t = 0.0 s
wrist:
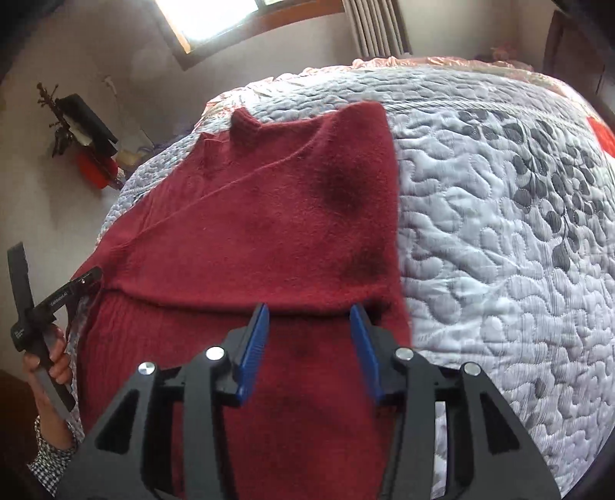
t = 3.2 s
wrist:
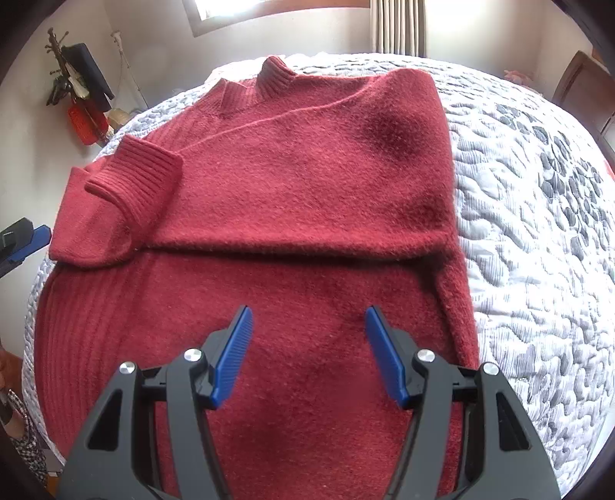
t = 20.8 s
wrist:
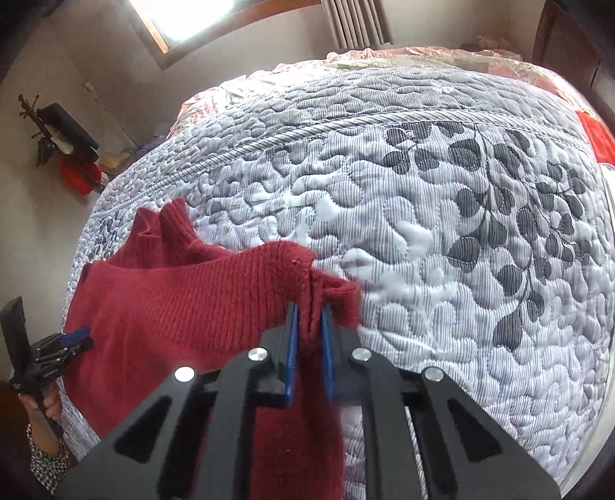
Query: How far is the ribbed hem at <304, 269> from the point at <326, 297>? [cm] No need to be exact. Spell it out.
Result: two centimetres
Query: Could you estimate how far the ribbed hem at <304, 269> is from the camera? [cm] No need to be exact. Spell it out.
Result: thirteen centimetres
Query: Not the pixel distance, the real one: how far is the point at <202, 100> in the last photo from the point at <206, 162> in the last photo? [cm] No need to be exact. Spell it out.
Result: one hundred eleven centimetres
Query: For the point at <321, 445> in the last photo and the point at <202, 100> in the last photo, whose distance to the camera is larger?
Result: the point at <202, 100> in the last photo
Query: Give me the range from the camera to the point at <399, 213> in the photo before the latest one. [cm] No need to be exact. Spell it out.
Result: fourteen centimetres
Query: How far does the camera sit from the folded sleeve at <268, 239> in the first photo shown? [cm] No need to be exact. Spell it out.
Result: twenty centimetres
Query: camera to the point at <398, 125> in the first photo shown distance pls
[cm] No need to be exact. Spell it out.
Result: twenty centimetres
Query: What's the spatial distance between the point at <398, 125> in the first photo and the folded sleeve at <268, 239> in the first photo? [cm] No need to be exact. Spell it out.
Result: seventeen centimetres
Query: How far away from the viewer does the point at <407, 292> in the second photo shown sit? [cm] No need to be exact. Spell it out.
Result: twelve centimetres
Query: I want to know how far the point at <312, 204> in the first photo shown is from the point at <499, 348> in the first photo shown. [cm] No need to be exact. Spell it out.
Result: eighteen centimetres
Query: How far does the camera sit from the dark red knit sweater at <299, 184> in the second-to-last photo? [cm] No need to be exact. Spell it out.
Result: seventeen centimetres
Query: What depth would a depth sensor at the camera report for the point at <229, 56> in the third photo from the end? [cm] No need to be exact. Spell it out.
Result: one hundred twenty-eight centimetres
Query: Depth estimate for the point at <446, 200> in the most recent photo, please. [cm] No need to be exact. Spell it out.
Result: thirteen centimetres
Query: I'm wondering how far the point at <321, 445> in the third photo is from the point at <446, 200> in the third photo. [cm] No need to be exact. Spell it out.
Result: seventeen centimetres
